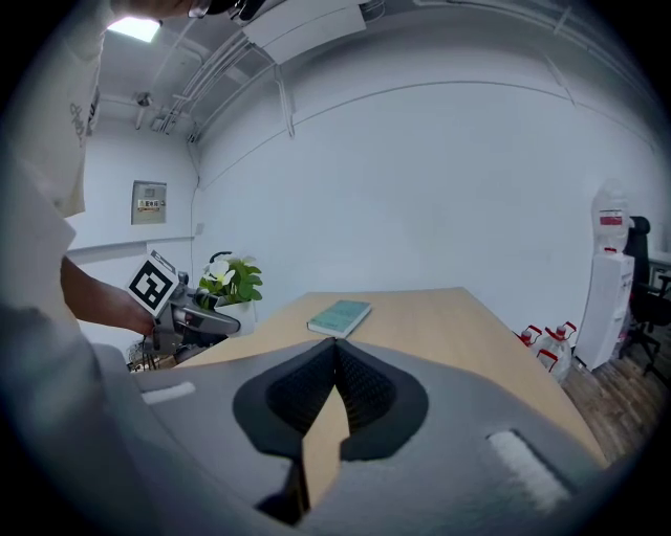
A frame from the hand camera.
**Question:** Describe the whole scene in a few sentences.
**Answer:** A gripper with black textured fingers points toward a light wooden table with a teal book lying on it, in a room with plain white walls. On the left, a person in a white top holds another grey gripper device with a black-and-white square tag, near a leafy green plant with white flowers. On the right there are a water dispenser, large clear bottles with red handles and a black office chair on a wood-look floor.

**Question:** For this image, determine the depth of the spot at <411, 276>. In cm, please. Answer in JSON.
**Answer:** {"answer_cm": 88.0}

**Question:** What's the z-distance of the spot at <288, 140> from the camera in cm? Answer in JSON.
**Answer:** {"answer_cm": 105.8}

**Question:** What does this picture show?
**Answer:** It shows a wide-angle view from a gripper facing a wooden table with a teal book on it, with a person and a plant to the left and a water dispenser to the right.

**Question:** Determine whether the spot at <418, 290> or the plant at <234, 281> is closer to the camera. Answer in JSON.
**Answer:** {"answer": "plant at <234, 281>"}

